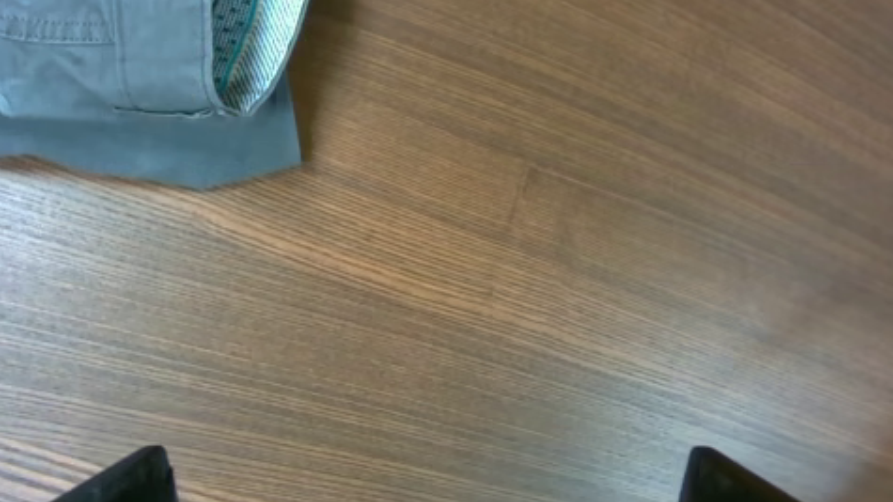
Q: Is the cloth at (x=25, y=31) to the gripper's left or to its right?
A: Left
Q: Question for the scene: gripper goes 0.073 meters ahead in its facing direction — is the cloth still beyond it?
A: Yes
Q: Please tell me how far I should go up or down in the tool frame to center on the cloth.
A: 0.050 meters up
